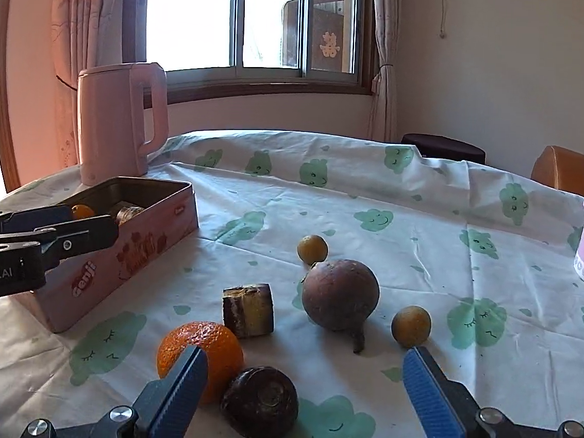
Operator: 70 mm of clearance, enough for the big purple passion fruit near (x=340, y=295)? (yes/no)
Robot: yes
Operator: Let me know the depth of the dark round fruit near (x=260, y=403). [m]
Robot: about 0.133 m
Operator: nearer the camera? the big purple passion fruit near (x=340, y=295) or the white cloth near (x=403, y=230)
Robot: the big purple passion fruit
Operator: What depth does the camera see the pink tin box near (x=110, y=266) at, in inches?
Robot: about 8.8 in
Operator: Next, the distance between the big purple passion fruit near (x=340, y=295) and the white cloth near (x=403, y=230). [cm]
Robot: about 18.3 cm
